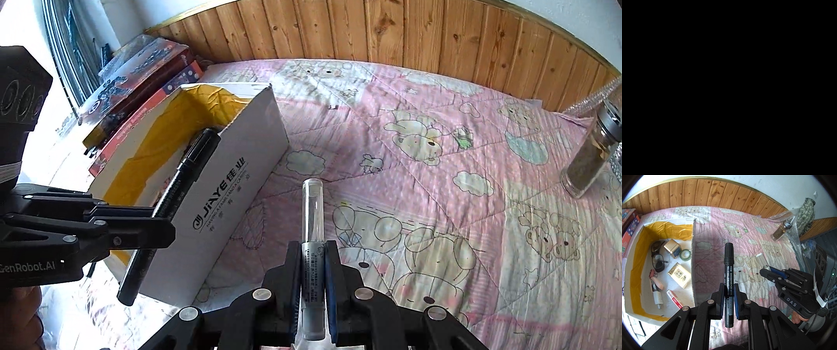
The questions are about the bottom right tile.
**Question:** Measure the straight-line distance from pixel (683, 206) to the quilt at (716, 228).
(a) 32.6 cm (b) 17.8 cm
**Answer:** (a)

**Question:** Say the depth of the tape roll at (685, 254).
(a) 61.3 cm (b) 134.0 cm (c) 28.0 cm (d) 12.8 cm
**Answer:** (c)

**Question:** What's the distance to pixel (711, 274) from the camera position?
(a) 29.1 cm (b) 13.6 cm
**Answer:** (a)

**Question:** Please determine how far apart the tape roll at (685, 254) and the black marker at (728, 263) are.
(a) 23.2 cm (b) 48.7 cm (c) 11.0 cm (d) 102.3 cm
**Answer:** (a)

